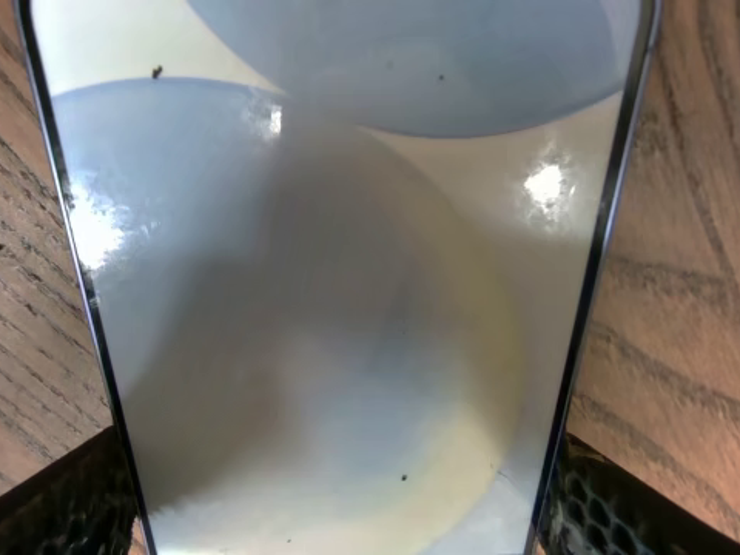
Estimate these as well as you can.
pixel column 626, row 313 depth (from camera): 8.6 cm
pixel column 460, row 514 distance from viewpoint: 8.9 cm
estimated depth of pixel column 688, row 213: 7.9 cm
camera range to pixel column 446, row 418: 8.0 cm
